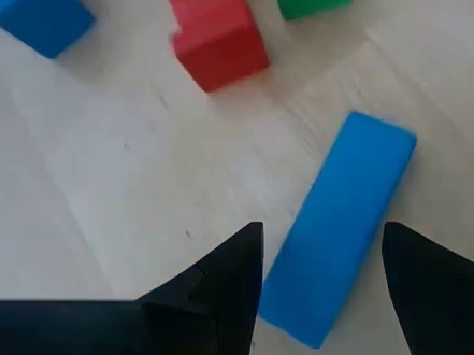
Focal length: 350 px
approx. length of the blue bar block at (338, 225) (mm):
75
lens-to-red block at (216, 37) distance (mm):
120
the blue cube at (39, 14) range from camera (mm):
145
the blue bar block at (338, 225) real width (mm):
25
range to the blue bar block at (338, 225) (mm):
112
